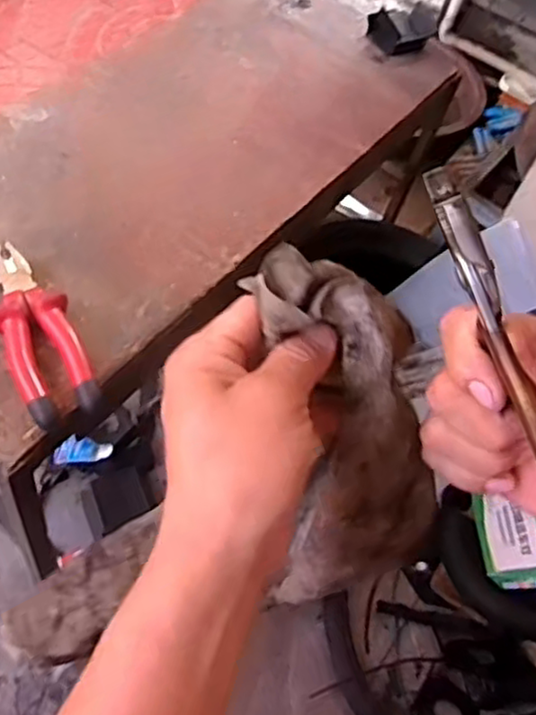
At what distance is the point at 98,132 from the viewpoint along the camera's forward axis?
801 millimetres

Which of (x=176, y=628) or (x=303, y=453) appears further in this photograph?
(x=303, y=453)

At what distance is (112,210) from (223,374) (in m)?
0.47

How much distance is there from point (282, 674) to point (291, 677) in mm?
12

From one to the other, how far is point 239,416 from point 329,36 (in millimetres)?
835

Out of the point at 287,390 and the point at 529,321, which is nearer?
the point at 287,390

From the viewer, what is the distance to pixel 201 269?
706 mm

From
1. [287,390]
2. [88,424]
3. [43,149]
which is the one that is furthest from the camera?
[43,149]

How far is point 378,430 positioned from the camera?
14.60 inches

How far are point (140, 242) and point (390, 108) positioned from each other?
0.38m

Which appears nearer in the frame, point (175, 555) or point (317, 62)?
point (175, 555)

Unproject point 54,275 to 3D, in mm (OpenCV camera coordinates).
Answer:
(-208, -80, 676)

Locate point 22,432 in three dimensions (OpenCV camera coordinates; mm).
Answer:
(-205, 62, 587)

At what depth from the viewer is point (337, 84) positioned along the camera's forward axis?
2.959ft

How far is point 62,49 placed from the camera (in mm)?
1530

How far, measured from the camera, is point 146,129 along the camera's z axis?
0.82 meters

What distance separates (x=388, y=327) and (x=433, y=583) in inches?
26.82

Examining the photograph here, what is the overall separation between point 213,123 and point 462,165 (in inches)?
25.06

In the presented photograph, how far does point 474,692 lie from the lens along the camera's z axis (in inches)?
35.66

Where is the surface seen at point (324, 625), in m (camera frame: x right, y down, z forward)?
(0.071, 0.339, 0.915)

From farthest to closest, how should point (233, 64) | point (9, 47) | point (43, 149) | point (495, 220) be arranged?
point (9, 47) → point (495, 220) → point (233, 64) → point (43, 149)

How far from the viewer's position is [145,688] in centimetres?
26.8

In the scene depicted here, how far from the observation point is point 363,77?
92.4 cm
